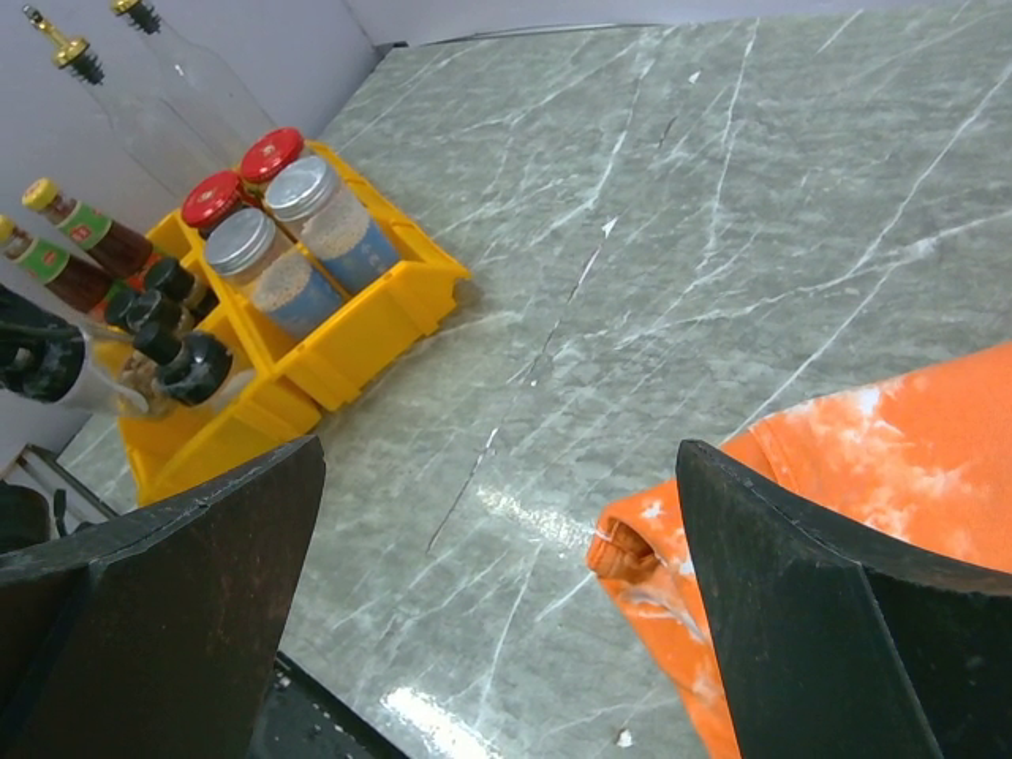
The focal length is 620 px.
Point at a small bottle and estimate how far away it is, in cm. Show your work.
Location: (83, 285)
Endpoints: (43, 286), (64, 248)
Apparent span = √((64 − 43)² + (286 − 248)²) = 43 px
Physical span ≈ 4.3 cm
Depth = focal length × physical span / apparent span = 620 × 4.3 / 43 = 62.0 cm
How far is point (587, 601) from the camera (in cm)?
37.6
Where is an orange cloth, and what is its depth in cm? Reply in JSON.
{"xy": [905, 454], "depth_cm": 31.3}
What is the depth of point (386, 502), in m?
0.47
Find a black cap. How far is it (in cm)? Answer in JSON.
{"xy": [152, 340], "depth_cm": 44.3}
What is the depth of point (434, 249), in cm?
56.1
